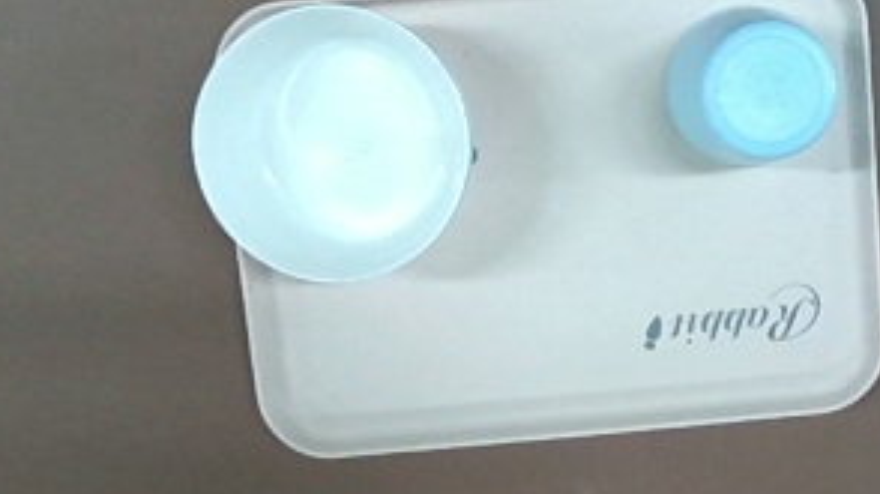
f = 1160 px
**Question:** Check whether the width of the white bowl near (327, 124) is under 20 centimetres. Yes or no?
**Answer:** Yes.

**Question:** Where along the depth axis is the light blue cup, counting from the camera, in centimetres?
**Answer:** Around 46.2 centimetres.

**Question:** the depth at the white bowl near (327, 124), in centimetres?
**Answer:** Around 53.6 centimetres.

